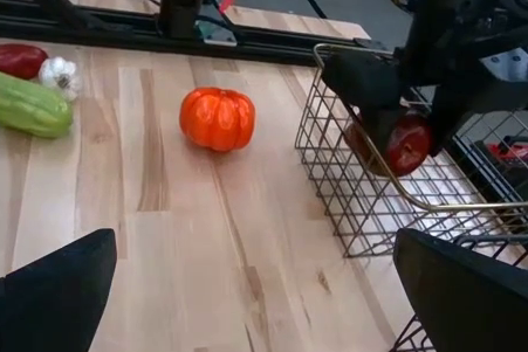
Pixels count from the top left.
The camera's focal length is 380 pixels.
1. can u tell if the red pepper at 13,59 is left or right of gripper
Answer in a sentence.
To bring the tool in line with the red pepper at 13,59, nudge it left.
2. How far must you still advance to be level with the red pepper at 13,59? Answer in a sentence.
The fingertips would come level with the red pepper at 13,59 after a forward move of 340 millimeters.
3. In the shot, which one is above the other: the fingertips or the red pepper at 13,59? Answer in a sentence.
In the shot, the red pepper at 13,59 is above the fingertips.
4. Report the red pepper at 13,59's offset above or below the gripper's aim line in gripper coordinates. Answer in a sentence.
For the arm to point straight at the red pepper at 13,59, its up/down shift in the end effector's frame is 39 millimeters up.
